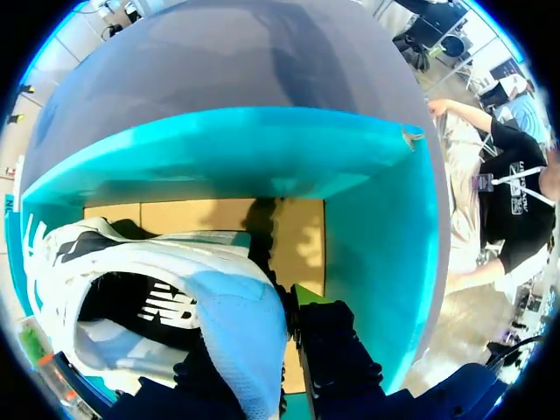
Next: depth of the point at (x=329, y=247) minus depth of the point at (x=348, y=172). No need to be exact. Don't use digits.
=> Three inches
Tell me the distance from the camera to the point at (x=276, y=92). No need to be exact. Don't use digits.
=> Eight inches
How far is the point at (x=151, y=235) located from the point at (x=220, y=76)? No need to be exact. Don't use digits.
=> Nine inches
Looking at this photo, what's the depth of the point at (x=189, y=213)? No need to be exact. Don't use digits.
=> Seven inches
